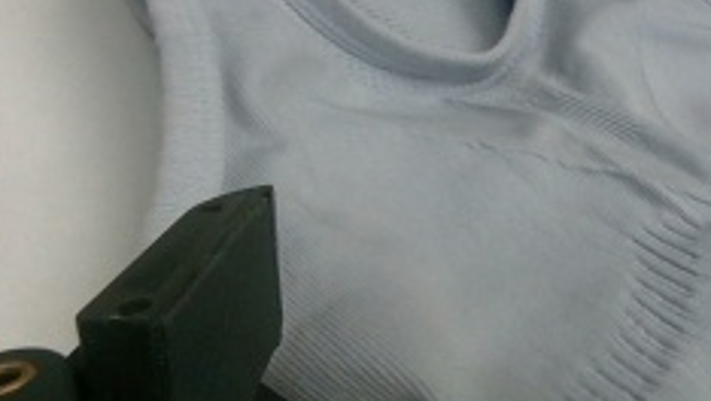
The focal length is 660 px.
Input: Can you tell how far the point at [199, 113] is from the camera?
A. 0.321 m
B. 0.037 m
C. 0.076 m
D. 0.156 m
Output: D
Input: How far is the point at [320, 281] located from the ribbed cloth located at [508, 220]?
A. 0.066 m
B. 0.008 m
C. 0.033 m
D. 0.017 m
Output: A
Input: How far is the point at [183, 31] from where the picture was taken?
A. 0.098 m
B. 0.172 m
Output: B
Input: Which sits closer to the camera, the point at [271, 56] or the point at [569, 68], in this frame?
A. the point at [569, 68]
B. the point at [271, 56]
Output: B
Input: please estimate depth for the ribbed cloth located at [508, 220]
A. 0.032 m
B. 0.097 m
C. 0.056 m
D. 0.168 m
Output: D
Input: Please tell me the depth of the point at [320, 281] as seen from the camera.
A. 0.065 m
B. 0.121 m
Output: B
Input: From this vantage point, how far off is the point at [381, 350]?
A. 0.109 m
B. 0.164 m
Output: A
